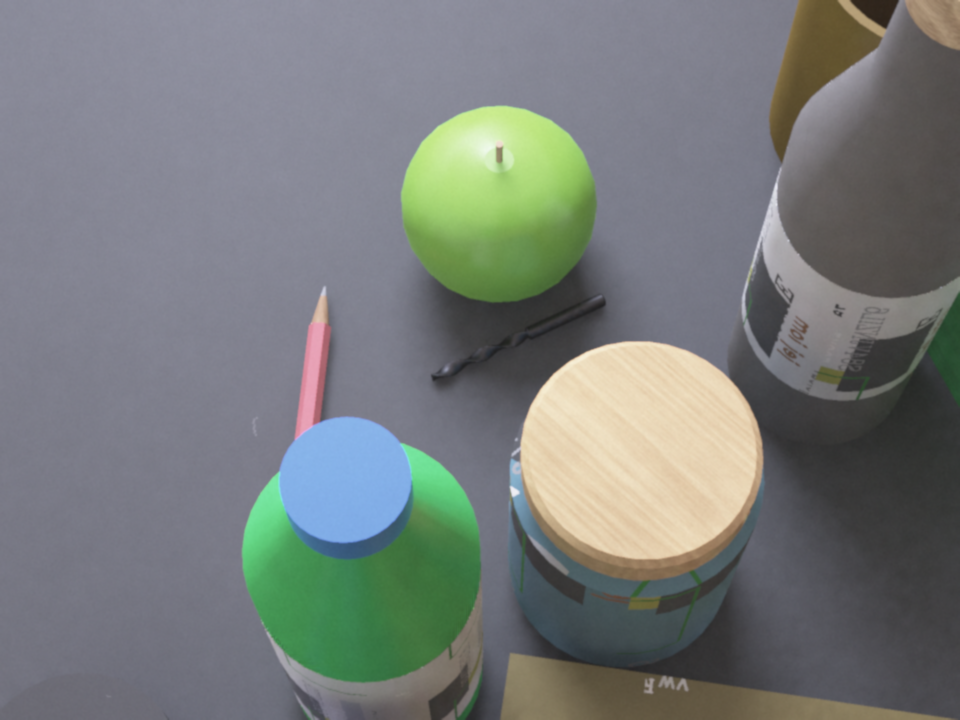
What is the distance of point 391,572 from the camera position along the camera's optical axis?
0.423 m

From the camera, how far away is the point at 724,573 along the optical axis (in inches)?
19.62

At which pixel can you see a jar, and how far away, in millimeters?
[631, 502], 476 millimeters

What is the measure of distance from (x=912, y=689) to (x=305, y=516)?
0.814ft

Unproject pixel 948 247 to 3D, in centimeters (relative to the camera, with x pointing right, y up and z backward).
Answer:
(12.2, 2.9, -46.6)

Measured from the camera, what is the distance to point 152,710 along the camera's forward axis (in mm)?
542

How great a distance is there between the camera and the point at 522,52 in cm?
65.6

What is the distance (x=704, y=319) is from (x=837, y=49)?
10.6 cm

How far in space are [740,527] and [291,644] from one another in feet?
0.413

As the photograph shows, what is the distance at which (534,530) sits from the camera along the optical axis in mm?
492

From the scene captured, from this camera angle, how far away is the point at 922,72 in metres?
0.417

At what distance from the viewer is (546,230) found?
571 mm

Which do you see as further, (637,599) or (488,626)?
(488,626)

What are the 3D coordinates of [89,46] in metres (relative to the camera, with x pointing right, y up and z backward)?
(-0.144, 0.116, -0.658)

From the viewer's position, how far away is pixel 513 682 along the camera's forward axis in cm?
53.5

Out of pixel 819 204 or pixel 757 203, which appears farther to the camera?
pixel 757 203

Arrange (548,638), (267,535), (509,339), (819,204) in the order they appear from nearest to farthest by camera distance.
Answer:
1. (267,535)
2. (819,204)
3. (548,638)
4. (509,339)

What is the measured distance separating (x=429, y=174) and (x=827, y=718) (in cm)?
21.0

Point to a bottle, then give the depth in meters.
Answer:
(368, 577), 0.421 meters
